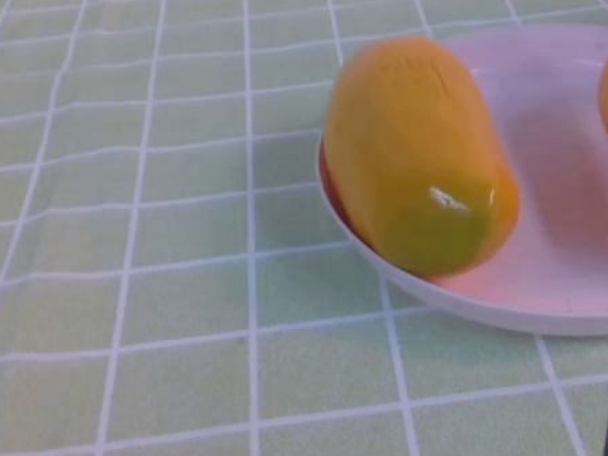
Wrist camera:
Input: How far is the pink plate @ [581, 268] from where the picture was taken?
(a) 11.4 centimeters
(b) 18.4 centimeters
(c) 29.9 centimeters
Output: c
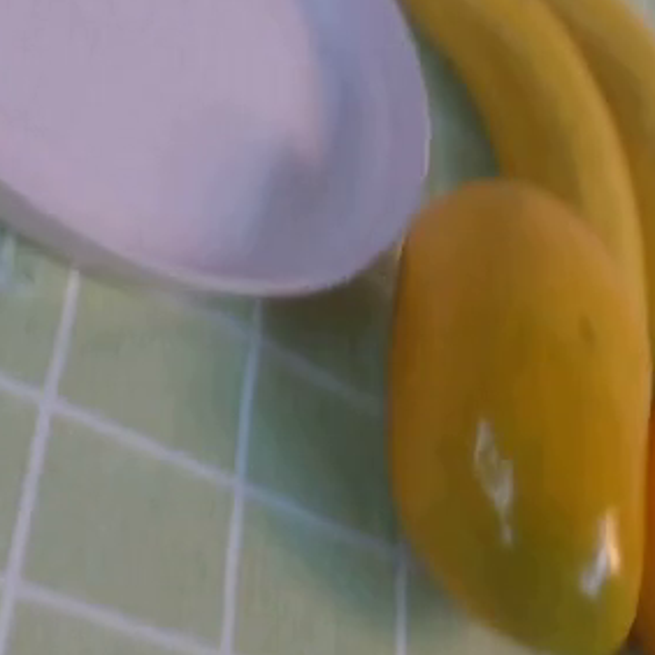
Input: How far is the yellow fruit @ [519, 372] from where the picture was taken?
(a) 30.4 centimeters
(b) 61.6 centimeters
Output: a
